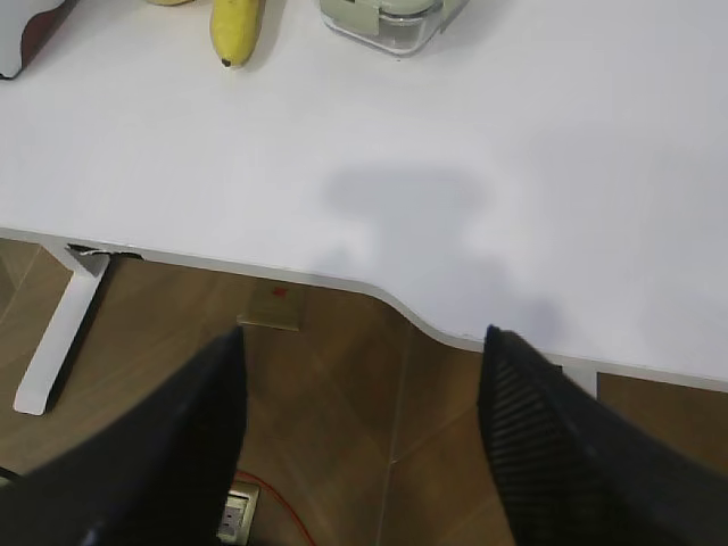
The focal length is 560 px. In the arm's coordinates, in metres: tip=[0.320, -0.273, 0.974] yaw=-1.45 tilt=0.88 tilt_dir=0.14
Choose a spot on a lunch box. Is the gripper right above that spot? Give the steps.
Lunch box: pixel (393, 21)
Going straight down, the gripper lands at: (365, 506)
Error right in the picture: about 0.022 m
Error up in the picture: about 0.262 m
Picture right, in the arm's axes = (cos(yaw), sin(yaw)) = (cos(-1.45), sin(-1.45)) = (0.121, -0.993)
Picture up, in the arm's axes = (-sin(yaw), cos(yaw)) = (0.993, 0.121)
Move = error right * picture right + error up * picture up = 0.022 * (0.121, -0.993) + 0.262 * (0.993, 0.121) = (0.263, 0.010) m
New position = tip + move = (0.320, -0.273) + (0.263, 0.010) = (0.583, -0.263) m
Distance to move = sqrt(0.263^2 + 0.010^2) = 0.263 m
Lined up (within 0.02 m)? 0.263 >= 0.02, so no
